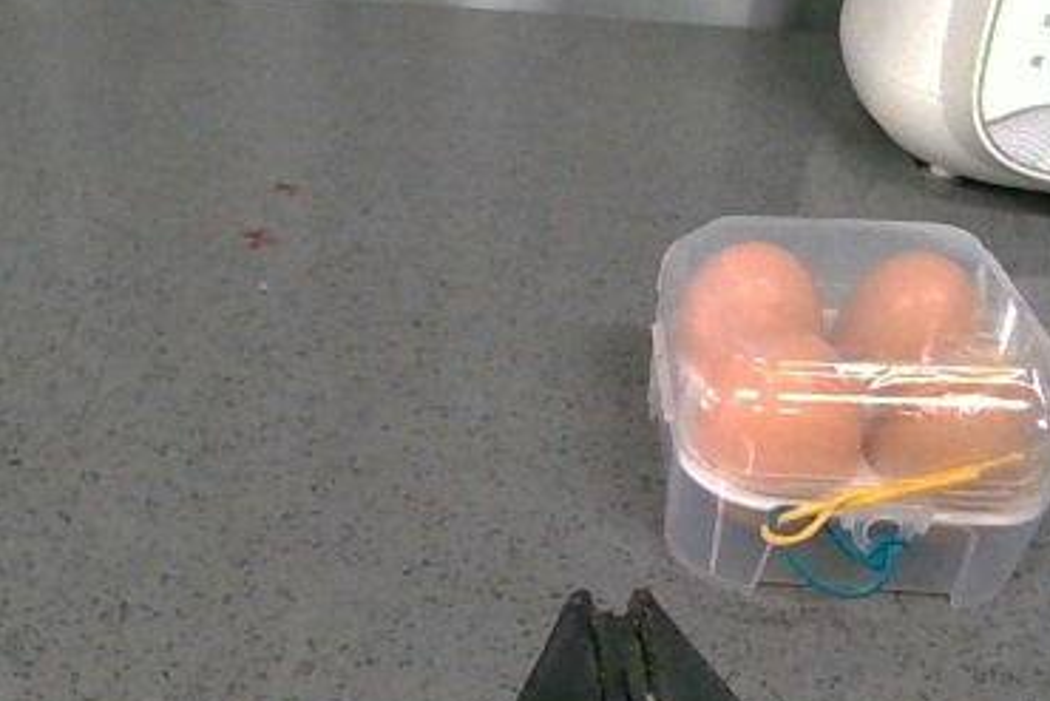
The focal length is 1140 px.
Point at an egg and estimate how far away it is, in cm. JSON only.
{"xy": [912, 307], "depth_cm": 31.4}
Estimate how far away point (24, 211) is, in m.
0.46
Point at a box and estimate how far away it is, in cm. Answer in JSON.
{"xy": [864, 393], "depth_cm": 27.4}
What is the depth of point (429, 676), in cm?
26.5
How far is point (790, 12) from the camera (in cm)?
71.9
